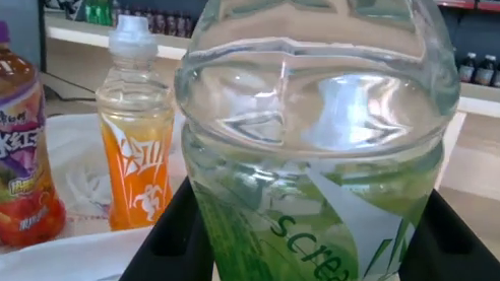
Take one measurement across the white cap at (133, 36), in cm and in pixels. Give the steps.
Real size ≈ 3.4 cm
Endpoints: (133, 16), (133, 57)
Apparent size = 57 - 16 = 41 px
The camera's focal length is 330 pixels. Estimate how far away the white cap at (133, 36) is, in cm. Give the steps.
Depth = focal length * real size / apparent size = 330 * 3.4 / 41 = 27.4 cm
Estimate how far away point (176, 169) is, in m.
0.393
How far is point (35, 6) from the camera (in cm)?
55.5
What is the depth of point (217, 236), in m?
0.085
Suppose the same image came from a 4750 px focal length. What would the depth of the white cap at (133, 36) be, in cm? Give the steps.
Depth = focal length * real size / apparent size = 4750 * 3.4 / 41 = 393.9 cm
